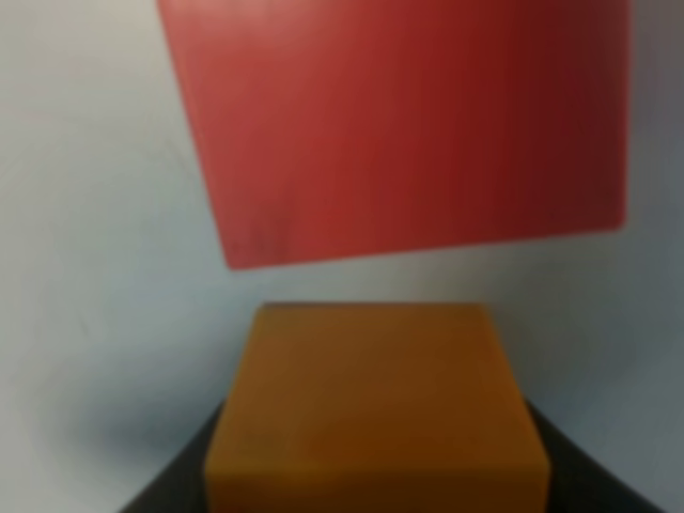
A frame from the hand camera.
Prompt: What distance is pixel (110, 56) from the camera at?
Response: The camera is 95 millimetres from pixel (110, 56).

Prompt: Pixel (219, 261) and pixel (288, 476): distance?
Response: That's roughly 39 millimetres.

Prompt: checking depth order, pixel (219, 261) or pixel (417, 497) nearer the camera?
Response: Pixel (417, 497) is closest.

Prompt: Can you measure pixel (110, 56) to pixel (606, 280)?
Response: It comes to 84 millimetres.

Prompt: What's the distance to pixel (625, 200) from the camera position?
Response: 101 millimetres, roughly.

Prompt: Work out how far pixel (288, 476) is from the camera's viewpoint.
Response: About 85 millimetres from the camera.

